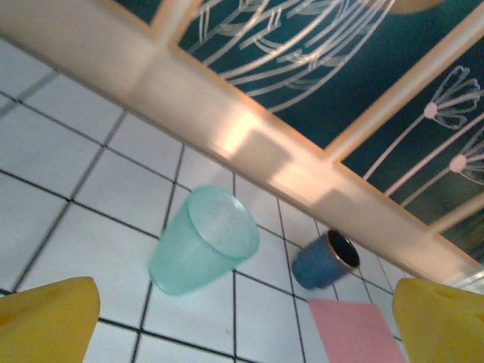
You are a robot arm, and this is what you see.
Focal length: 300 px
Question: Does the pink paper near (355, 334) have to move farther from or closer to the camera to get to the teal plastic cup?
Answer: closer

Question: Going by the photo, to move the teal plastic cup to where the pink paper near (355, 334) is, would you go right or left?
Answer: right

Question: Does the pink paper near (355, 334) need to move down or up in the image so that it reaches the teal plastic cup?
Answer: up

